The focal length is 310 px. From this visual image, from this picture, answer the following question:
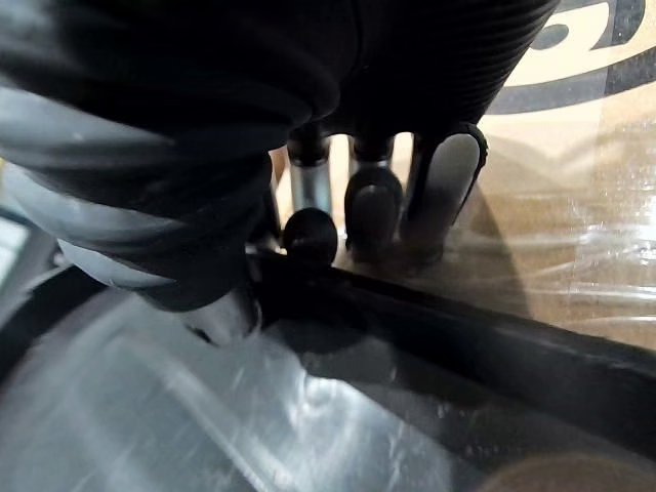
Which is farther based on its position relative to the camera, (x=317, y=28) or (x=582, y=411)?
(x=582, y=411)

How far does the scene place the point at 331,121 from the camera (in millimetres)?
93

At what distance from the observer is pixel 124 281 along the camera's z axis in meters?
0.07

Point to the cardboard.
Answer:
[584,194]

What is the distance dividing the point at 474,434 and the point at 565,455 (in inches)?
0.81

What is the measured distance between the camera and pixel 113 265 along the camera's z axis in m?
0.07

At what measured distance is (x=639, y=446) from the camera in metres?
0.07

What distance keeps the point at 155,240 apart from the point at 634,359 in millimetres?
104

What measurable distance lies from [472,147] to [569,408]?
0.241 ft

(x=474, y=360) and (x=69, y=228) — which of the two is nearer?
(x=69, y=228)

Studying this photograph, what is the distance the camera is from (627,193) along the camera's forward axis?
0.346ft

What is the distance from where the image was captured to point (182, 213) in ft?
0.20

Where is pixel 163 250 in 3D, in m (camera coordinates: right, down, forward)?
(-0.033, -0.002, 0.065)

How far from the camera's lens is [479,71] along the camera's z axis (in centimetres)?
7.3

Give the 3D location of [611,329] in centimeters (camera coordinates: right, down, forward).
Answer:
(9.1, 2.2, 9.5)

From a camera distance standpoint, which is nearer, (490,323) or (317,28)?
(317,28)

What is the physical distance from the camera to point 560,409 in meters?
0.08
